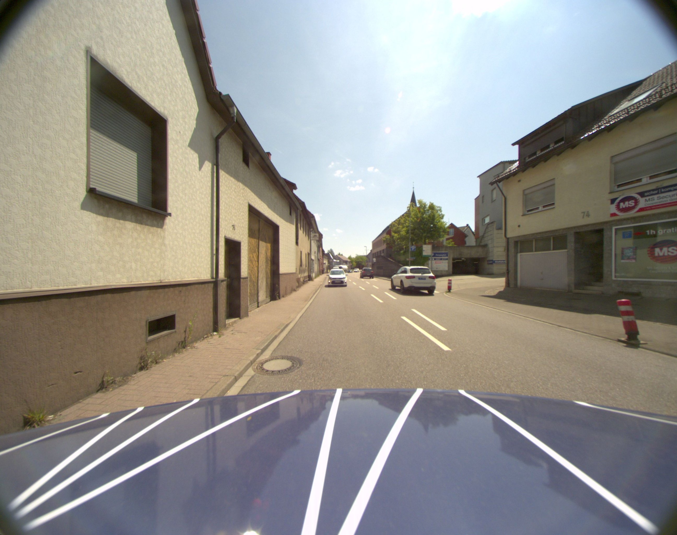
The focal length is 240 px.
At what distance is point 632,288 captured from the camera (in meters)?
9.27

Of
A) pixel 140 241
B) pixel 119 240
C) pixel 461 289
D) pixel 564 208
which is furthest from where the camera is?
pixel 461 289

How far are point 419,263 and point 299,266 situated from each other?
2003 cm

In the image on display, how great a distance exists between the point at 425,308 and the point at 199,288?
28.4ft

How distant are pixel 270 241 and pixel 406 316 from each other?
21.5ft

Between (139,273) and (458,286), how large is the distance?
21225 mm

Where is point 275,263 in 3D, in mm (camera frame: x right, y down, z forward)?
(-2956, -295, 10931)

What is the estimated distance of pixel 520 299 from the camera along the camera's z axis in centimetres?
1219

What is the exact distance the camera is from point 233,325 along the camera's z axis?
6278 mm

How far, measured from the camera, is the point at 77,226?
2.54 meters

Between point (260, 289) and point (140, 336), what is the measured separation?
6065 millimetres

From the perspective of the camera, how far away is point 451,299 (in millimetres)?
13367

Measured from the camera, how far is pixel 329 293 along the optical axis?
51.0 feet

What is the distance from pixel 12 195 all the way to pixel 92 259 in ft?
2.73

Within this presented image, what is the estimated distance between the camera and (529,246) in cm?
1480

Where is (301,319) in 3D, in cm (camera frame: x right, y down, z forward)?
(-127, 163, 785)

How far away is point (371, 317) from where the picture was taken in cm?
828

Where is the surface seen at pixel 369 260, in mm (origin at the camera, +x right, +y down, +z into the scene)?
(9794, -3073, 78000)

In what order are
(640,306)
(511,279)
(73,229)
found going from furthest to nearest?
(511,279) → (640,306) → (73,229)

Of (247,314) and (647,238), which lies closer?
(247,314)

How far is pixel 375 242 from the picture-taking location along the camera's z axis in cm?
6606

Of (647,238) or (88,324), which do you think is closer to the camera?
(88,324)

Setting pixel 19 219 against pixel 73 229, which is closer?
pixel 19 219
